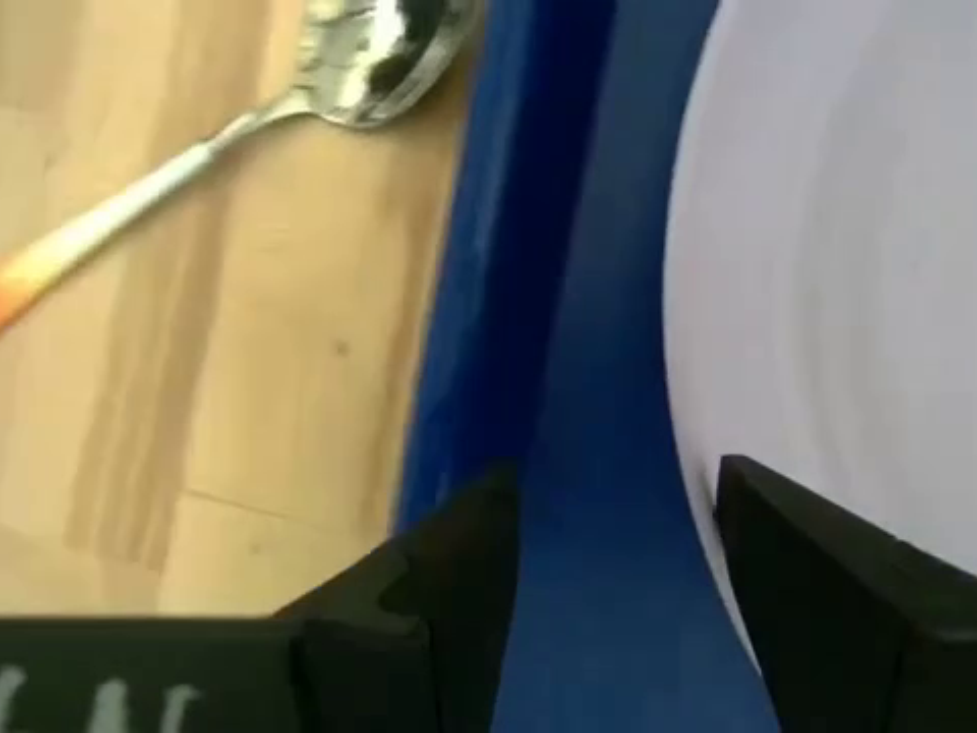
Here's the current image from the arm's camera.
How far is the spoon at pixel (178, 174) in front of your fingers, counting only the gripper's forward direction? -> 6.4 centimeters
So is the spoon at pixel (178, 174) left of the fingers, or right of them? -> left
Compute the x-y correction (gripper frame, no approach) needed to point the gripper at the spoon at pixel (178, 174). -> 9.9 centimeters left and 4.5 centimeters up
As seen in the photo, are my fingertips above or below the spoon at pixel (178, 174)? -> below
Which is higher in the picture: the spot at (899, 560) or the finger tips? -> the finger tips
